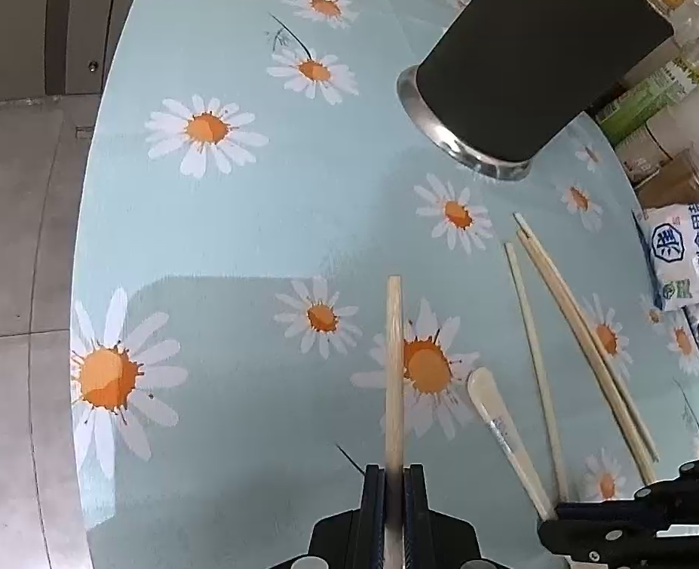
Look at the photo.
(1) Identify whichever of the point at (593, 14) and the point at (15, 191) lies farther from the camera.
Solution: The point at (15, 191).
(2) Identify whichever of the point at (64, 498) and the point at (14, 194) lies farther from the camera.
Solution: The point at (14, 194).
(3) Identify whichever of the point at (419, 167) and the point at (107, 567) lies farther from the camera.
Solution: The point at (419, 167).
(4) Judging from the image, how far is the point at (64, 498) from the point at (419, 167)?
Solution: About 98 centimetres.
